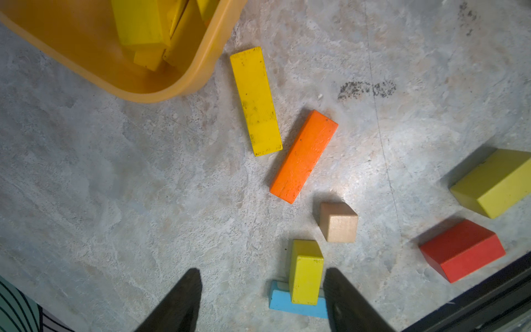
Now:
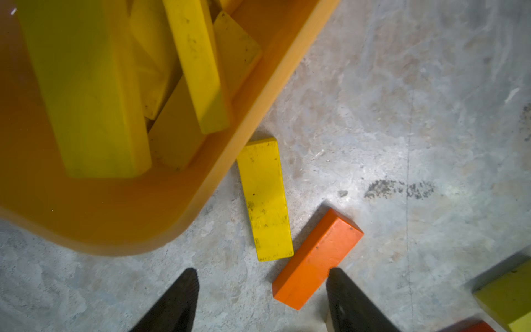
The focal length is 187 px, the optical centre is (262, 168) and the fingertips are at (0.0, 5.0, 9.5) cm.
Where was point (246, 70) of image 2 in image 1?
out of view
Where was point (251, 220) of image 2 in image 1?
[246, 118]
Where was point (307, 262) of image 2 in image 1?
[294, 154]
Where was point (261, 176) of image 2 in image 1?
[250, 77]
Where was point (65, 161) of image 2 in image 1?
[118, 32]
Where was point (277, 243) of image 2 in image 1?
[268, 137]
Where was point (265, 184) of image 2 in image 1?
[254, 84]
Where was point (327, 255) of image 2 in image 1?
[310, 147]
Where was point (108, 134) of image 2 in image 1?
[145, 9]
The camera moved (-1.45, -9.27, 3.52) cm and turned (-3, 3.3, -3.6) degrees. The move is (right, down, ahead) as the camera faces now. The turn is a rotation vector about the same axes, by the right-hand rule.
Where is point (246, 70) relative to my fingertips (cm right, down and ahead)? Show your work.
Same point in image 1: out of view, so can't triangulate
Estimated depth ≈ 11.2 cm
Right of the camera ≈ -1.0 cm
Down from the camera ≈ -5.5 cm
Offset = (right, down, depth) − fingertips = (-1.0, -5.5, 11.2) − (0.0, 5.0, 9.5) = (-1.0, -10.5, 1.7) cm
Is that point where the fingertips would close? no
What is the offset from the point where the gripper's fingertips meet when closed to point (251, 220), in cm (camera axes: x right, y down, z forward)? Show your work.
Same point in image 1: (246, 118)
Lens distortion: small
With the camera's turn undone = (246, 118) rotated by (3, -3.3, 3.6) degrees = (238, 106)
Parallax in y = 106 − 220 = -114 px
Pixels from centre = 106 − 168 = -62 px
Depth = (focal length × move down − pixels from centre × move ahead) / parallax = (187 × (-9.27) − (-62) × 3.52) / (-114) = (-1733.49 − (-218.24)) / (-114) = -1515.25 / (-114) = 13.3 cm
Right of the camera ≈ -0.8 cm
Down from the camera ≈ 3.4 cm
Offset = (right, down, depth) − fingertips = (-0.8, 3.4, 13.3) − (0.0, 5.0, 9.5) = (-0.8, -1.6, 3.8) cm
Is that point where the fingertips would close? no
